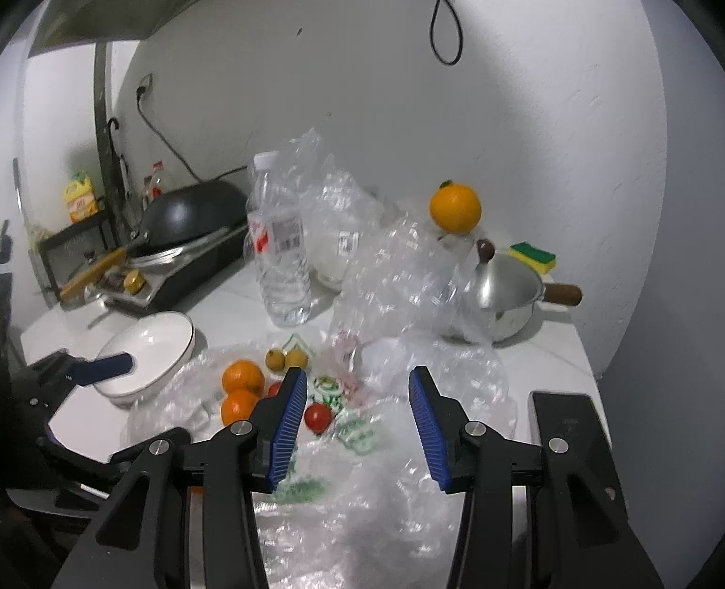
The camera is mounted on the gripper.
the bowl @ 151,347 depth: 34 cm
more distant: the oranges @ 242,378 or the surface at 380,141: The surface at 380,141
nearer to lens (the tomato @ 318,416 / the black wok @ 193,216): The tomato
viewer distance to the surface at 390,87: 48 cm
